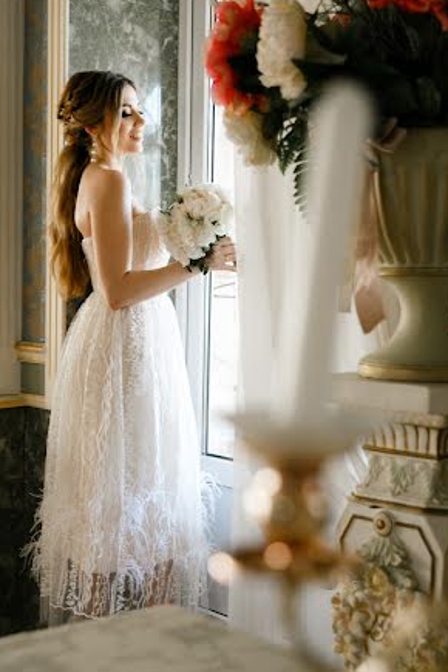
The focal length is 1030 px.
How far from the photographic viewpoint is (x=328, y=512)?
16.8 inches

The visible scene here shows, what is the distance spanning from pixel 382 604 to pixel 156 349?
1.71 metres

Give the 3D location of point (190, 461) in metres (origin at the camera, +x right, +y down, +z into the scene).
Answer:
(-0.10, 0.38, 3.16)

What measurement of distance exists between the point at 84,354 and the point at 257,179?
0.90 metres

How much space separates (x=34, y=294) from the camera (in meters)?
3.63

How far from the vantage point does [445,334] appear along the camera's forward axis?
5.05 ft

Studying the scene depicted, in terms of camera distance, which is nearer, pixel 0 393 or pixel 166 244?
pixel 166 244

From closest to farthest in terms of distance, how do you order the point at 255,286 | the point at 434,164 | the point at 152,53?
1. the point at 434,164
2. the point at 255,286
3. the point at 152,53

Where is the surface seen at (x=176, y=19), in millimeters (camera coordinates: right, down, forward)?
(-168, -1129, 3650)

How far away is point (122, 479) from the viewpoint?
9.86ft

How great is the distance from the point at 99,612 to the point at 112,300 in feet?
2.96

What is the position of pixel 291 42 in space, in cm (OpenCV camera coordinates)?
(9, -40, 140)

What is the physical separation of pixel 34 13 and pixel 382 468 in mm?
2578

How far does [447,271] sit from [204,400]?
7.08 feet

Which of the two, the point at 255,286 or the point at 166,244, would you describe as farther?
the point at 166,244

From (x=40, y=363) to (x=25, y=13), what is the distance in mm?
1237

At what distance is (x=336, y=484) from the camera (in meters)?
2.27

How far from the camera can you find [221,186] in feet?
11.0

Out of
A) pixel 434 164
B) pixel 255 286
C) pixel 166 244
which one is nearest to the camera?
pixel 434 164

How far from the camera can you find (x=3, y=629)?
367 cm

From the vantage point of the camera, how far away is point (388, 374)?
152cm

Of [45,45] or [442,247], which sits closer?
[442,247]

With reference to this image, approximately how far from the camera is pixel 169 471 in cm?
310
